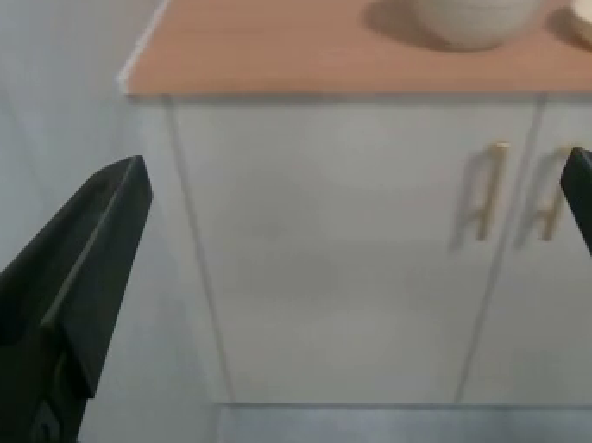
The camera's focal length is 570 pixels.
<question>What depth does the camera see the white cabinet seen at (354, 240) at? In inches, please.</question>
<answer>28.1 in</answer>
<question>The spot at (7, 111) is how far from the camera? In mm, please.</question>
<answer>365 mm</answer>
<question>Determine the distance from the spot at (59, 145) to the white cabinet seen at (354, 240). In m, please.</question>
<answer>0.389 m</answer>
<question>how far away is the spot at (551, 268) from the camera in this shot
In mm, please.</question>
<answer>744 mm</answer>
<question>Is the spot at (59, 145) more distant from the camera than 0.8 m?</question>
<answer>No</answer>
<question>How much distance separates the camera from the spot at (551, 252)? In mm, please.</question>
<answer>723 mm</answer>
